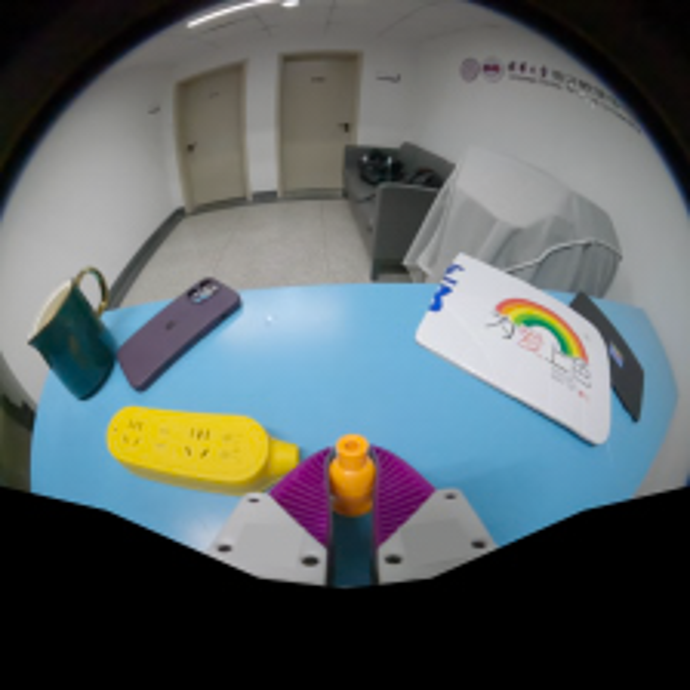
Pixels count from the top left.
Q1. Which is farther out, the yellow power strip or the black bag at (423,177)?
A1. The black bag.

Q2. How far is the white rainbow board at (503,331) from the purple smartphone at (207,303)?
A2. Approximately 355 mm.

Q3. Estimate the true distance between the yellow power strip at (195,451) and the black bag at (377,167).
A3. Approximately 2562 mm.

